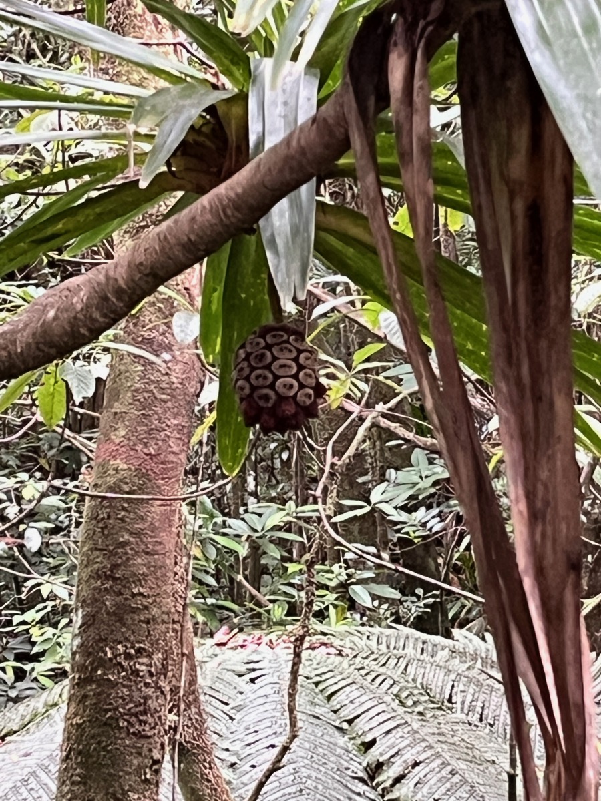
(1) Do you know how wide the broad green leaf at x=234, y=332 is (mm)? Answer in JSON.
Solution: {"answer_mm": 57}
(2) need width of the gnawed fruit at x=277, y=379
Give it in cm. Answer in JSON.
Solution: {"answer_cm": 8.3}
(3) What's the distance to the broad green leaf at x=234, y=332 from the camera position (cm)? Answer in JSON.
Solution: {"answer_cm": 134.8}
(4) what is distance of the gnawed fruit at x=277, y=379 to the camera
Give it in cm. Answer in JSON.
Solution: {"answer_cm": 111.8}
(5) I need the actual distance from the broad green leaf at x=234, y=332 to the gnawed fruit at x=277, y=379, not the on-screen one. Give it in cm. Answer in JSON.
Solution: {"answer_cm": 24.4}
